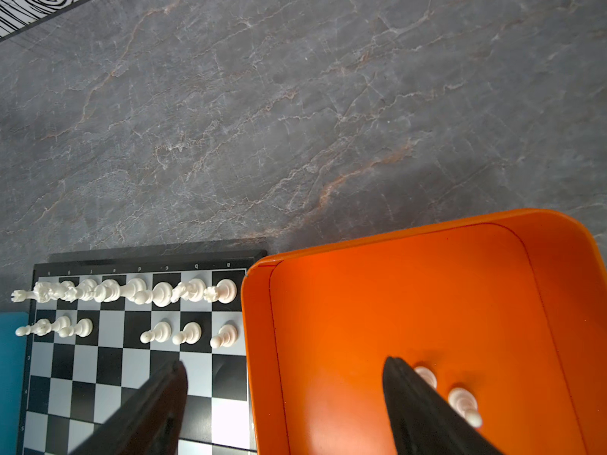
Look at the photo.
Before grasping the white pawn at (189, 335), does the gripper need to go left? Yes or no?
yes
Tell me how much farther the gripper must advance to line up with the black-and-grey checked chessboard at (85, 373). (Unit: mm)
102 mm
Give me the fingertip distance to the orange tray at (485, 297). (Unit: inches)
6.2 in
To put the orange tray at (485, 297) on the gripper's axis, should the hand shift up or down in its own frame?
down
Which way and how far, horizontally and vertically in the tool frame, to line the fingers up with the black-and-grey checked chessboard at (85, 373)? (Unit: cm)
19.2 cm left and 14.5 cm down
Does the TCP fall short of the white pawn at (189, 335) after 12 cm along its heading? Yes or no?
no
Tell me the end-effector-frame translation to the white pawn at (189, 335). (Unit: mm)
75 mm left, 80 mm down and 87 mm forward
